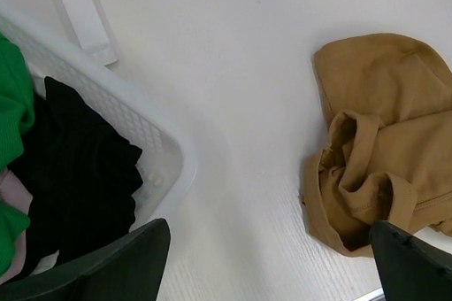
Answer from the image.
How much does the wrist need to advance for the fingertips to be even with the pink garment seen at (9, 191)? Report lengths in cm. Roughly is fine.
8cm.
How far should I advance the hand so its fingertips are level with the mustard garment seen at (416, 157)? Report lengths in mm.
167mm.
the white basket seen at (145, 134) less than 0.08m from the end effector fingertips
Nope.
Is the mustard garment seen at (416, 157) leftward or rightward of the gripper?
Right.
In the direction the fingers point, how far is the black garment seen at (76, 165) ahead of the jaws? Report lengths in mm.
115mm.
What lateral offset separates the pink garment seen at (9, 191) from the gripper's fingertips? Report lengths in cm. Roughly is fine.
Left by 21cm.
